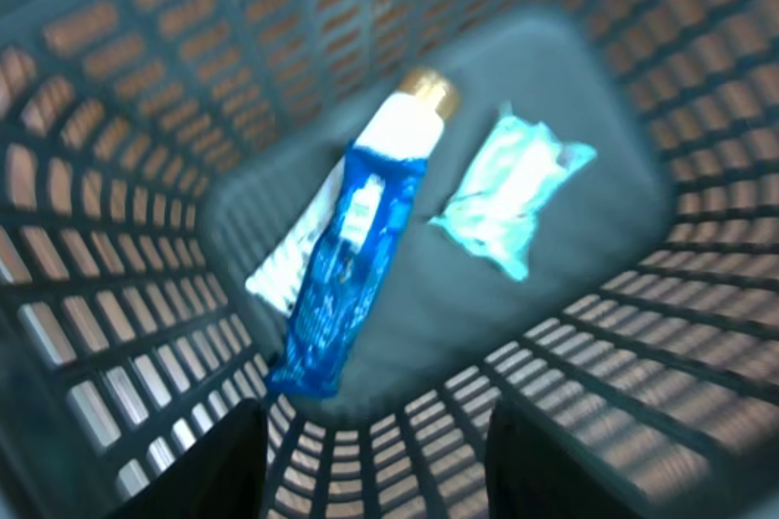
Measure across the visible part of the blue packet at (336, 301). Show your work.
Physical size ≈ 18.0 cm
Opposite edges: (304, 393), (387, 157)
Size in the image = sqrt((387 - 304)^2 + (393 - 157)^2) = 250 px
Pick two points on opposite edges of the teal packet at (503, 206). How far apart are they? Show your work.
Physical size ≈ 11.2 cm
Opposite edges: (475, 255), (548, 128)
Size in the image = sqrt((548 - 475)^2 + (255 - 128)^2) = 146 px
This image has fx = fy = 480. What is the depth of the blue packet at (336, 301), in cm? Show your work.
Distance from the camera = focal length * physical size / size in the image = 480 * 18.0 / 250 = 34.6 cm
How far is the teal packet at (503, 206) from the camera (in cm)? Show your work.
Distance from the camera = focal length * physical size / size in the image = 480 * 11.2 / 146 = 36.8 cm
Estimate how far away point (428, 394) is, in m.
0.366
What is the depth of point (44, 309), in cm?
18.3
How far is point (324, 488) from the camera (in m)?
0.288
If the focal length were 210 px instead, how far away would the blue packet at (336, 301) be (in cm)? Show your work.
Distance from the camera = focal length * physical size / size in the image = 210 * 18.0 / 250 = 15.1 cm
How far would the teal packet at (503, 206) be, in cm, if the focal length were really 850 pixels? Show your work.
Distance from the camera = focal length * physical size / size in the image = 850 * 11.2 / 146 = 65.2 cm
